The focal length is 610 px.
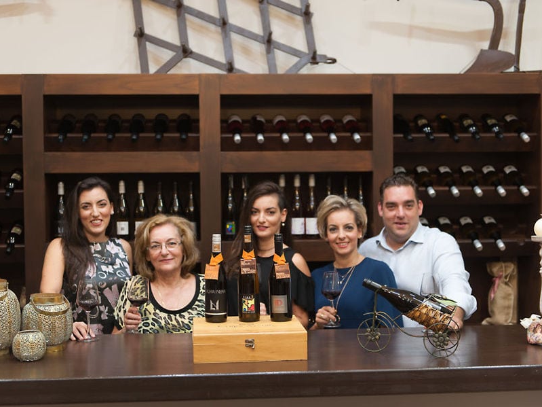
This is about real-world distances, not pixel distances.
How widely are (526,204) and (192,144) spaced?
6.98 ft

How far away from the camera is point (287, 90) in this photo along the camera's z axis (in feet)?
11.7

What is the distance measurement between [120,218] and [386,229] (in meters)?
1.68

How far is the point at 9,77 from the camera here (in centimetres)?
348

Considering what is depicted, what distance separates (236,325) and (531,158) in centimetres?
271

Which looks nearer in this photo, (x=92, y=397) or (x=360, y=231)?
(x=92, y=397)

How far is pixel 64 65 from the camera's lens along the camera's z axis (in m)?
3.89

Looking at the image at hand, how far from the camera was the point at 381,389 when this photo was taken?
1.68m

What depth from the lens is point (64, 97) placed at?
3.65m

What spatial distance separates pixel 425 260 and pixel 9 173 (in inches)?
100

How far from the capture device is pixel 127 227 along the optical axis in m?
3.61

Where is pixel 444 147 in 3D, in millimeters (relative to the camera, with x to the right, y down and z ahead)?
(1063, -341, 3763)

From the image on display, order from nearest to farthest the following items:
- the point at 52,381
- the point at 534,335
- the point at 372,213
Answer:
1. the point at 52,381
2. the point at 534,335
3. the point at 372,213

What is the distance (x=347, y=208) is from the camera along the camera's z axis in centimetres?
269

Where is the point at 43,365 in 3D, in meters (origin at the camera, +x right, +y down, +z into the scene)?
(-0.66, 0.47, 1.75)

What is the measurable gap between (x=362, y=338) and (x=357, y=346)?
0.35 ft

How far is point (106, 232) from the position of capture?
9.93ft

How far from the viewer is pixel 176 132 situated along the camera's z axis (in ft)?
12.5

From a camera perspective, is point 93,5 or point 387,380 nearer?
point 387,380

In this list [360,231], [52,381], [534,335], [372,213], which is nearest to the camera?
[52,381]

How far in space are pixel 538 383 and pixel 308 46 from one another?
2.69 m

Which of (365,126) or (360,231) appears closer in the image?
(360,231)

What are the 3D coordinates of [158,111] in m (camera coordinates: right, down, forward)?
(-0.72, -0.59, 3.88)
